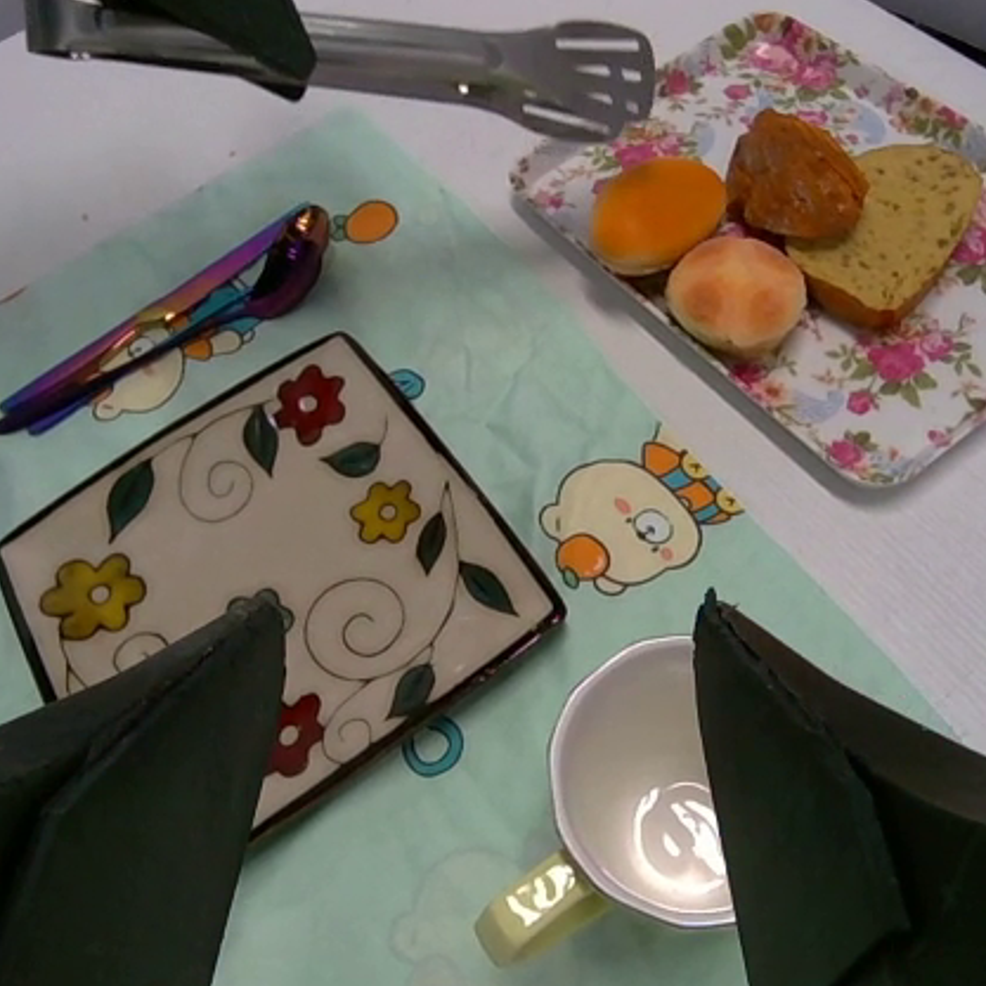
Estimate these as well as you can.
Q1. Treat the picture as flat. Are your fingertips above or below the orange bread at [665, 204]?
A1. Below

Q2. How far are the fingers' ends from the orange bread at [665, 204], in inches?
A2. 14.5 in

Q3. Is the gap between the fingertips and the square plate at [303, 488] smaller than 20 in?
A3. Yes

